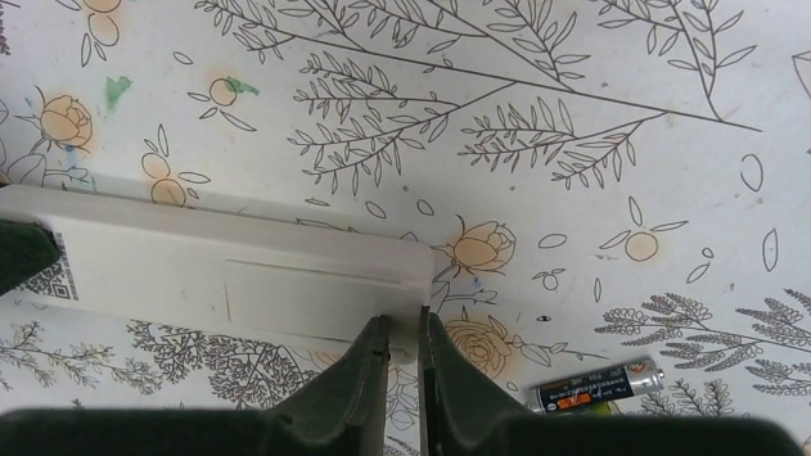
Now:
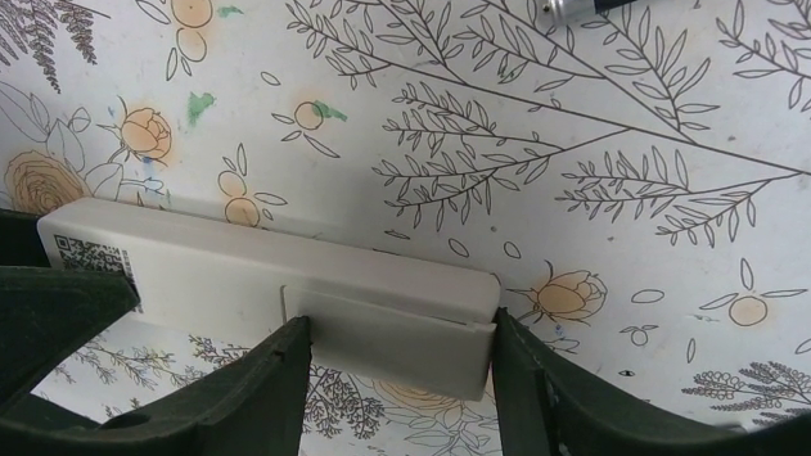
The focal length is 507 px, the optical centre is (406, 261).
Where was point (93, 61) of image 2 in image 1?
[6, 51]
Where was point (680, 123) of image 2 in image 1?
[559, 74]
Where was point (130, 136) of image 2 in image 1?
[50, 125]
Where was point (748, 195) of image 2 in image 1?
[626, 137]
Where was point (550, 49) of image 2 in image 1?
[437, 12]
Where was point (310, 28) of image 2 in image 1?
[216, 7]
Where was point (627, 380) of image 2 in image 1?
[545, 325]
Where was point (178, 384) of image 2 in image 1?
[119, 379]
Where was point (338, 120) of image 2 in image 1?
[251, 94]
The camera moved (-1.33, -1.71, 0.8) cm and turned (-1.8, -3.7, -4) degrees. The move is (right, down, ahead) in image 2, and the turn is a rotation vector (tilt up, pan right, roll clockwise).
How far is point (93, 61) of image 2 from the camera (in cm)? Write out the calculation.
Match in image 1: (6, 51)
Lens distortion: small
With the camera's turn undone = (6, 51) rotated by (1.8, 3.7, 4) degrees = (67, 17)
Disparity in y = 17 - 61 = -44 px
Pixels from centre = 17 - 261 = -244 px
Depth = (focal length × move down - pixels from centre × move ahead) / disparity = (507 × (-1.71) - (-244) × 0.8) / (-44) = (-866.97 - (-195.2)) / (-44) = -671.77 / (-44) = 15.3 cm
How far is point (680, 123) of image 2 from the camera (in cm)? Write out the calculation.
Match in image 1: (559, 74)
Lens distortion: small
With the camera's turn undone = (559, 74) rotated by (1.8, 3.7, 4) degrees = (611, 64)
Disparity in x = 611 - 680 = -69 px
Pixels from centre = 611 - 406 = 205 px
Depth = (focal length × move right - pixels from centre × move ahead) / disparity = (507 × (-1.33) - 205 × 0.8) / (-69) = (-674.31 - 164) / (-69) = -838.31 / (-69) = 12.1 cm
